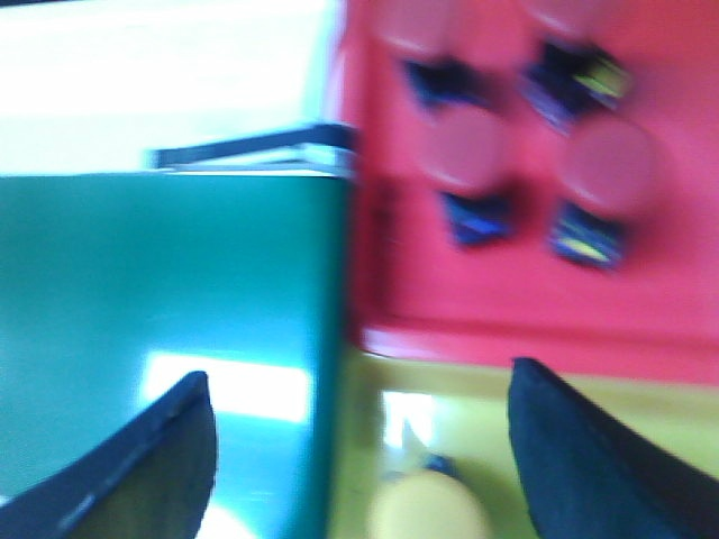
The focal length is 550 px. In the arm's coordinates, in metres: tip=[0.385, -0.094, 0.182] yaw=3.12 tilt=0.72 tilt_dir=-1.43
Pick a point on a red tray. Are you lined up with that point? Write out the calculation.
Red tray: at (430, 300)
Spot straight below the gripper: (419, 436)
Error right in the image ~ 0.011 m
Error up in the image ~ 0.065 m
Image right, in the arm's axes = (cos(yaw), sin(yaw)) = (cos(3.12), sin(3.12)) = (-1.000, 0.022)
Image up, in the arm's axes = (-sin(yaw), cos(yaw)) = (-0.022, -1.000)
Move = error right * image right + error up * image up = 0.011 * (-1.000, 0.022) + 0.065 * (-0.022, -1.000) = (-0.012, -0.065) m
New position = tip + move = (0.385, -0.094) + (-0.012, -0.065) = (0.373, -0.159) m
Distance to move = sqrt((-0.012)**2 + (-0.065)**2) = 0.066 m
Lined up (within 0.02 m)? 0.066 >= 0.02, so no
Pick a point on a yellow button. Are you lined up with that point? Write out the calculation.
Yellow button: at (425, 504)
Spot straight below the gripper: (419, 436)
Error right in the image ~ 0.006 m
Error up in the image ~ -0.025 m
Image right, in the arm's axes = (cos(yaw), sin(yaw)) = (cos(3.12), sin(3.12)) = (-1.000, 0.022)
Image up, in the arm's axes = (-sin(yaw), cos(yaw)) = (-0.022, -1.000)
Move = error right * image right + error up * image up = 0.006 * (-1.000, 0.022) + (-0.025) * (-0.022, -1.000) = (-0.005, 0.025) m
New position = tip + move = (0.385, -0.094) + (-0.005, 0.025) = (0.380, -0.069) m
Distance to move = sqrt((-0.005)**2 + 0.025**2) = 0.025 m
Lined up (within 0.02 m)? 0.025 >= 0.02, so no
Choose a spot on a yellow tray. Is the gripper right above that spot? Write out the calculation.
Yellow tray: at (451, 407)
Spot straight below the gripper: (419, 436)
Error right in the image ~ 0.016 m
Error up in the image ~ 0.012 m
Image right, in the arm's axes = (cos(yaw), sin(yaw)) = (cos(3.12), sin(3.12)) = (-1.000, 0.022)
Image up, in the arm's axes = (-sin(yaw), cos(yaw)) = (-0.022, -1.000)
Move = error right * image right + error up * image up = 0.016 * (-1.000, 0.022) + 0.012 * (-0.022, -1.000) = (-0.016, -0.012) m
New position = tip + move = (0.385, -0.094) + (-0.016, -0.012) = (0.369, -0.106) m
Distance to move = sqrt((-0.016)**2 + (-0.012)**2) = 0.02000 m
Lined up (within 0.02 m)? 0.02000 >= 0.02, so no
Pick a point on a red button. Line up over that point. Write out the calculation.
Red button: at (608, 174)
Spot straight below the gripper: (419, 436)
Error right in the image ~ 0.080 m
Error up in the image ~ 0.088 m
Image right, in the arm's axes = (cos(yaw), sin(yaw)) = (cos(3.12), sin(3.12)) = (-1.000, 0.022)
Image up, in the arm's axes = (-sin(yaw), cos(yaw)) = (-0.022, -1.000)
Move = error right * image right + error up * image up = 0.080 * (-1.000, 0.022) + 0.088 * (-0.022, -1.000) = (-0.082, -0.086) m
New position = tip + move = (0.385, -0.094) + (-0.082, -0.086) = (0.303, -0.180) m
Distance to move = sqrt((-0.082)**2 + (-0.086)**2) = 0.119 m
Lined up already (within 0.02 m)? 0.119 >= 0.02, so no
